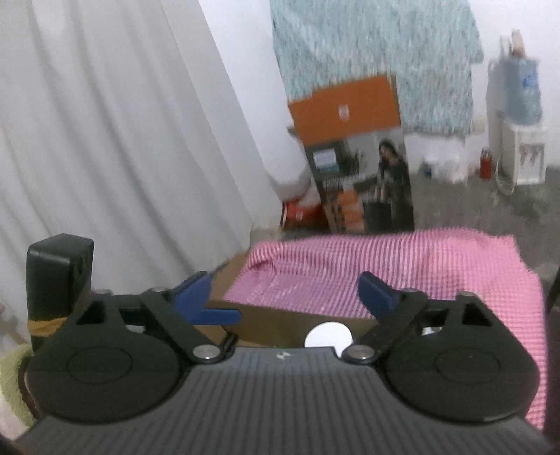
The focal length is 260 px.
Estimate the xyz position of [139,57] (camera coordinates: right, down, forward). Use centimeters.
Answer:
(-70.5, -78.9, 96.5)

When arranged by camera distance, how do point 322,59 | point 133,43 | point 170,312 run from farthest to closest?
1. point 322,59
2. point 133,43
3. point 170,312

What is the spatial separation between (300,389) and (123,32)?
1.472 metres

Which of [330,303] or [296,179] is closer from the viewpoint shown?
[330,303]

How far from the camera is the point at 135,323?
0.239 feet

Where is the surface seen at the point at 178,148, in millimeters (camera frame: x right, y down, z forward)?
(-529, -351, 1212)

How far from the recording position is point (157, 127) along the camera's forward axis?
110.9cm

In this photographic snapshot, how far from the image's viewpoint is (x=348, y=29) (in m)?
1.216

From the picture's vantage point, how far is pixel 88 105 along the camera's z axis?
818mm

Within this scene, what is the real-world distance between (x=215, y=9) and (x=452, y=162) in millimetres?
1661

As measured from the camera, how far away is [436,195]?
4.333ft

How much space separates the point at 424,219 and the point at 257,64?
4.259 feet

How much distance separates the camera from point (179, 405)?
0.040 metres

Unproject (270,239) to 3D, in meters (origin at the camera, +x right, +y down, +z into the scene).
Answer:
(-0.075, 0.119, 1.492)

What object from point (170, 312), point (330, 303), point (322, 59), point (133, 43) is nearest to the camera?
point (170, 312)

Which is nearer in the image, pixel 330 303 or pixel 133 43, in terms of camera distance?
pixel 330 303

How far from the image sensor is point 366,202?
3.921 feet

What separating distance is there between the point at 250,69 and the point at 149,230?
104.2cm

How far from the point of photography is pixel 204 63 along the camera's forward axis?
117.2 centimetres

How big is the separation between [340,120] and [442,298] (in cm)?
82.0

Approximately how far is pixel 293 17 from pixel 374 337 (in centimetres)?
179.9

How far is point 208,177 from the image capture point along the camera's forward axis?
1347 millimetres
